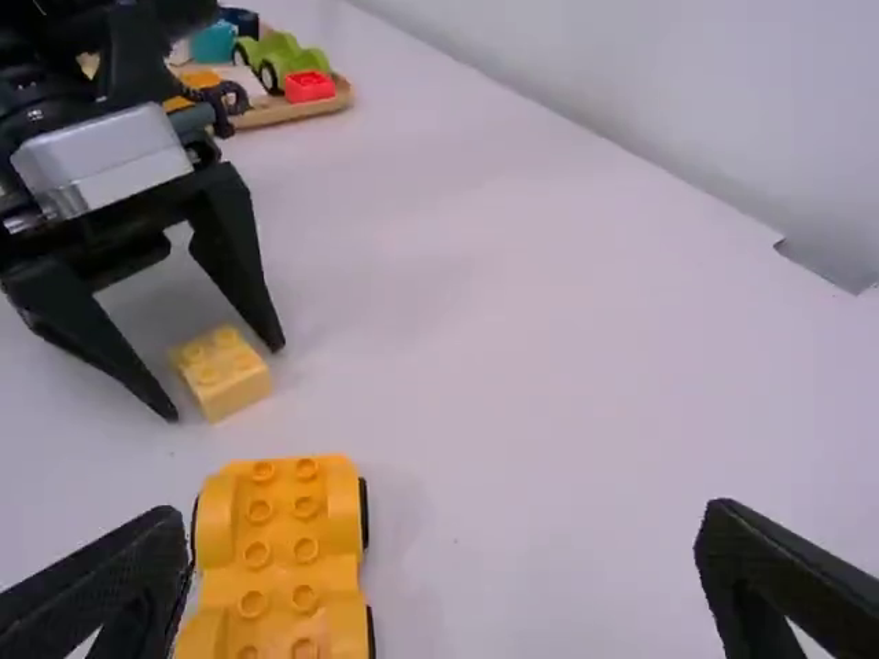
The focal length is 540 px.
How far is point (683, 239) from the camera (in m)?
0.392
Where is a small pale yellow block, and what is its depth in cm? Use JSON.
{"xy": [224, 371], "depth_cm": 24.0}
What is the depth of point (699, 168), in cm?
47.1
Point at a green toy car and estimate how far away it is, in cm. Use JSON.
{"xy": [276, 55], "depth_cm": 47.9}
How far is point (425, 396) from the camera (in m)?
0.267
